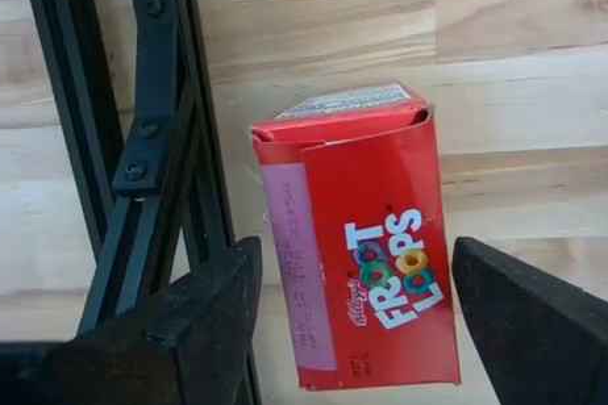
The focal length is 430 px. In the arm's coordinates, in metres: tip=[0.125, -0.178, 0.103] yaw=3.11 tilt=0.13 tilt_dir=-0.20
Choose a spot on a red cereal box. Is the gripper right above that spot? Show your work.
Red cereal box: pixel (363, 255)
Going straight down, the gripper lands at: (358, 254)
Error right in the image ≈ 0.001 m
Error up in the image ≈ 0.004 m
Image right, in the arm's axes = (cos(yaw), sin(yaw)) = (cos(3.11), sin(3.11)) = (-1.000, 0.032)
Image up, in the arm's axes = (-sin(yaw), cos(yaw)) = (-0.032, -1.000)
Move = error right × image right + error up × image up = 0.001 × (-1.000, 0.032) + 0.004 × (-0.032, -1.000) = (-0.001, -0.004) m
Goal = tip + move = (0.125, -0.178) + (-0.001, -0.004) = (0.124, -0.182) m
Distance to move = √((-0.001)² + (-0.004)²) = 0.004 m
Lined up (within 0.02 m)? 0.004 < 0.02, so yes
